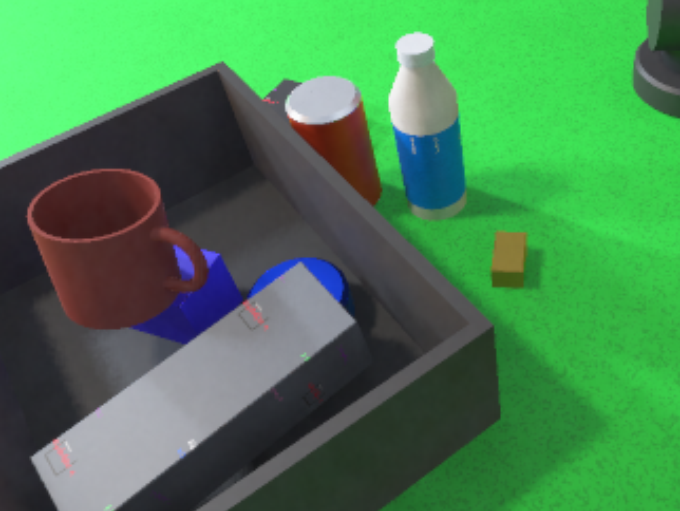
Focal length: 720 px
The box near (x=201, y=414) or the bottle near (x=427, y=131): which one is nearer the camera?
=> the box
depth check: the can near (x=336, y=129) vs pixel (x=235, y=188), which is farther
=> pixel (x=235, y=188)
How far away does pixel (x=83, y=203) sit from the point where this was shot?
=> 57.7 cm
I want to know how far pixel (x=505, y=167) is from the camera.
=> 70.0 cm
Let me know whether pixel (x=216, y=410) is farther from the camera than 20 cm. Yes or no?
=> yes
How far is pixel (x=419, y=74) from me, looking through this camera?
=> 57.0 cm
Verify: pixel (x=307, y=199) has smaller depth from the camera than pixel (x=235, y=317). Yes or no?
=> no
